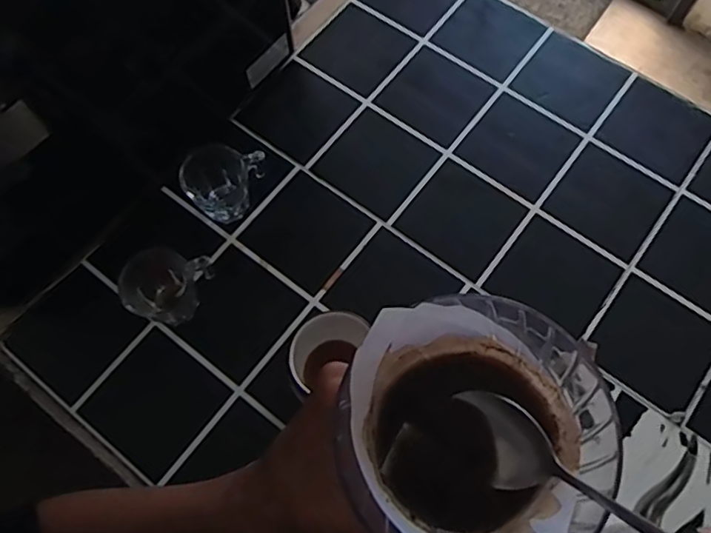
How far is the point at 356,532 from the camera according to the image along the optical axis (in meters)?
0.297

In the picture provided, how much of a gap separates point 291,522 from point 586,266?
1.171 feet

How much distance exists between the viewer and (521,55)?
0.617 metres

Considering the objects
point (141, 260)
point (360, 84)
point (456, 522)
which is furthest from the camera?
point (360, 84)

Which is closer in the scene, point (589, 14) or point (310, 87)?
point (310, 87)

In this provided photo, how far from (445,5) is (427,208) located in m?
0.247

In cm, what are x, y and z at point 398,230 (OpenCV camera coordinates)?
(4.0, -3.4, 55.1)

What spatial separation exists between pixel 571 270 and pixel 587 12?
5.248ft

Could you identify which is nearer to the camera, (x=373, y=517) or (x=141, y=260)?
(x=373, y=517)

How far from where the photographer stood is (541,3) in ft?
5.933

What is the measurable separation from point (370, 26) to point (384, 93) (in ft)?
0.294

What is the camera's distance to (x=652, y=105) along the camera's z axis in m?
0.591

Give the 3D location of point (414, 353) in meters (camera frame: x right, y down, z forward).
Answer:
(0.028, 0.041, 0.274)

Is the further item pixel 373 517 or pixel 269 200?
pixel 269 200

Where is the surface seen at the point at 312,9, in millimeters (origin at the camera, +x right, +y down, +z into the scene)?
(-48, -283, 645)

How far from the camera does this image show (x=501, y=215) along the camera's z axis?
1.809ft

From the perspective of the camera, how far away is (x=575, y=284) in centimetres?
53.1

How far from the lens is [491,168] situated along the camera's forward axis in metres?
0.572

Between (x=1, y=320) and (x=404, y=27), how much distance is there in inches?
19.34

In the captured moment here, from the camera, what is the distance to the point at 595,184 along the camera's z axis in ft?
1.850

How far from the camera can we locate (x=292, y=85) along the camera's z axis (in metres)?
0.602

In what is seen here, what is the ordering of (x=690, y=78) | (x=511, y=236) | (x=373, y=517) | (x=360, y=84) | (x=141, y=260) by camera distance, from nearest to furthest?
(x=373, y=517)
(x=141, y=260)
(x=511, y=236)
(x=360, y=84)
(x=690, y=78)

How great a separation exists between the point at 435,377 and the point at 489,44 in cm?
45.7
